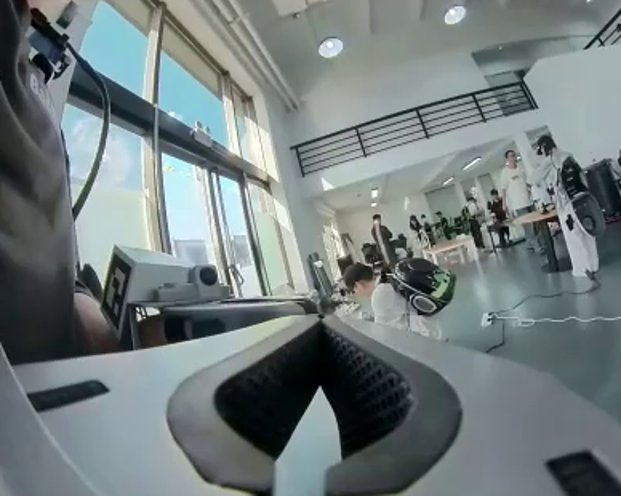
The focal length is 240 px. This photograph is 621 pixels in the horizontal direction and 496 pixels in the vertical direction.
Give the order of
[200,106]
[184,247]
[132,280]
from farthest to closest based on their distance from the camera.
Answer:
[200,106]
[184,247]
[132,280]

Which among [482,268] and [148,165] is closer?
[148,165]

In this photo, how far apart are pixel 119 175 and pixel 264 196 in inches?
109.36

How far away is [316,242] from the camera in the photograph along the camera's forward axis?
5520 mm

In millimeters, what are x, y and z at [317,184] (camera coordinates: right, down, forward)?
(159, -1463, 5453)

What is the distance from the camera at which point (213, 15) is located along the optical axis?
2433 millimetres

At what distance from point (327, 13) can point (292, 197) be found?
4248 mm

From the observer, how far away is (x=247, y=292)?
3.060 metres

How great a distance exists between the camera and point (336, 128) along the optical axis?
17.412 ft

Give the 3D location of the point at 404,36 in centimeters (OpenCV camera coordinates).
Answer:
(246.0, -552.5, 457.0)

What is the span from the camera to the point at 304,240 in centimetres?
483.4

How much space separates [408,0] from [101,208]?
708.1 cm

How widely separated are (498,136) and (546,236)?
11.131ft

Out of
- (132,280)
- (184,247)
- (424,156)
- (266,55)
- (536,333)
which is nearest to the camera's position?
(132,280)

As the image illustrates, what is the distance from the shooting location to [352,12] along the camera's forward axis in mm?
3819

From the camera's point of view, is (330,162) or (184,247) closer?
(184,247)

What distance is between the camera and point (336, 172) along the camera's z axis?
5.318 m

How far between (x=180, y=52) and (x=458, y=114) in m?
5.829

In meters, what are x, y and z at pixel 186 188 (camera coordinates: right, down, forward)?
(-1.297, -0.586, 2.317)

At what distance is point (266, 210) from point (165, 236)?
2.468 metres

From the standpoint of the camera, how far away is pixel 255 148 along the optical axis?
439.6 cm

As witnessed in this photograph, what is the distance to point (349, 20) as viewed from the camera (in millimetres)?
4054

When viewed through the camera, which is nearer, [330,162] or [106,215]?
[106,215]
